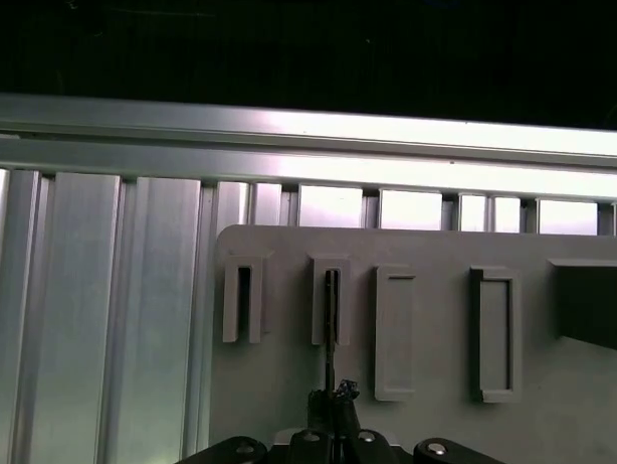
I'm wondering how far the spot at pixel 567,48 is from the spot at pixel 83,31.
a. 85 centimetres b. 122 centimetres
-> b.
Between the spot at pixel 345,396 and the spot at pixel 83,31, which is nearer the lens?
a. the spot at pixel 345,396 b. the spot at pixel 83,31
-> a.
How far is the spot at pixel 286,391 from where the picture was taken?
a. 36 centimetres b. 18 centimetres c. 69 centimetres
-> b.
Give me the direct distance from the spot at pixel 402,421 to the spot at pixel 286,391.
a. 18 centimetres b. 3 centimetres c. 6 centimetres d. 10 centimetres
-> c.
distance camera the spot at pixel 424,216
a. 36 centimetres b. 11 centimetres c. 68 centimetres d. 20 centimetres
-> d.
